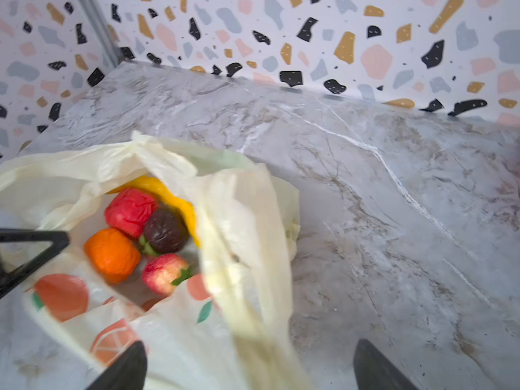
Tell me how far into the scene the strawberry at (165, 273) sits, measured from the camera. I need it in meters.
Maybe 0.307m.
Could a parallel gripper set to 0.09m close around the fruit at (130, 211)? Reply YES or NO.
YES
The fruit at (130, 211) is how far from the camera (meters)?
0.341m from the camera.
